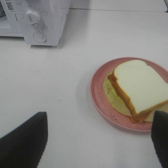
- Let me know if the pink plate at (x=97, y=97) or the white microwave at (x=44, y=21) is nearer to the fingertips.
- The pink plate.
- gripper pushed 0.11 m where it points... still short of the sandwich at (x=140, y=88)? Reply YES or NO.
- YES.
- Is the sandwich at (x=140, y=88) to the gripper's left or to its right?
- Right.
